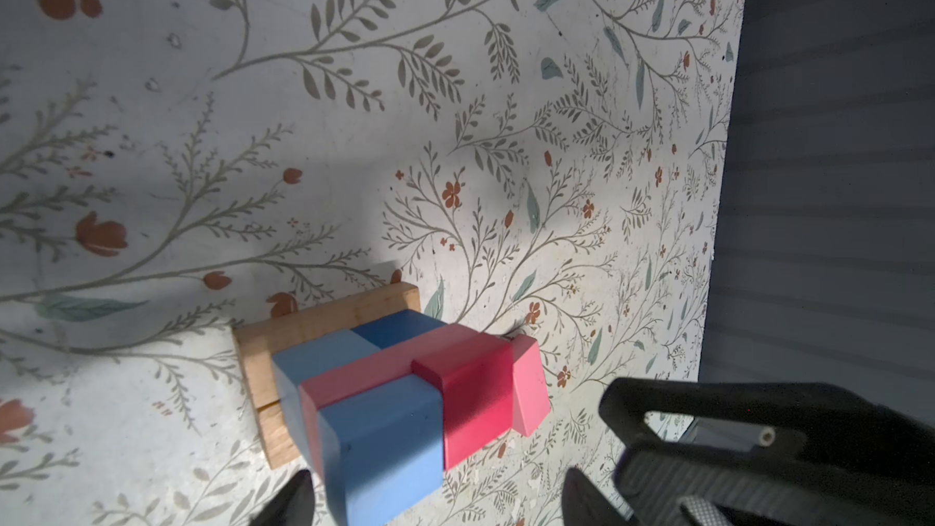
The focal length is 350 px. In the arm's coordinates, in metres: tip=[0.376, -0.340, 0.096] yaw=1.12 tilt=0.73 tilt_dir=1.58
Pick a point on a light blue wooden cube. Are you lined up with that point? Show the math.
Light blue wooden cube: pixel (382, 428)
Going straight down, the gripper lands at: (425, 483)
Offset right in the picture ≈ -0.013 m
Offset up in the picture ≈ 0.020 m
Picture right, in the arm's axes = (cos(yaw), sin(yaw)) = (cos(1.12), sin(1.12)) = (0.436, 0.900)
Picture up, in the arm's axes = (-sin(yaw), cos(yaw)) = (-0.900, 0.436)
Move = offset right × picture right + offset up × picture up = -0.013 × (0.436, 0.900) + 0.020 × (-0.900, 0.436) = (-0.024, -0.003) m
Target = tip + move = (0.376, -0.340) + (-0.024, -0.003) = (0.352, -0.343) m
Distance to move = √((-0.024)² + (-0.003)²) = 0.024 m
Lined up (within 0.02 m)? 0.024 ≥ 0.02, so no
